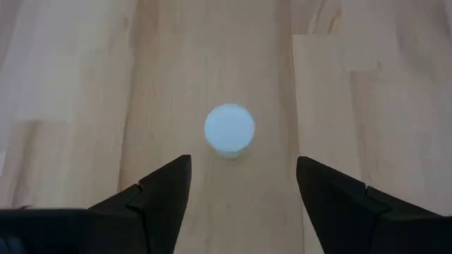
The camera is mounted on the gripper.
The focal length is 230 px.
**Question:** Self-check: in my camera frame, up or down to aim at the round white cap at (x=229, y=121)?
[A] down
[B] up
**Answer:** B

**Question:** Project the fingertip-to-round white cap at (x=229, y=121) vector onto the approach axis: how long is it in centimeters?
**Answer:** 1.5 centimetres

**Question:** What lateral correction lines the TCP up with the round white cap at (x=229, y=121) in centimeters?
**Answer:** Left 0.9 centimetres

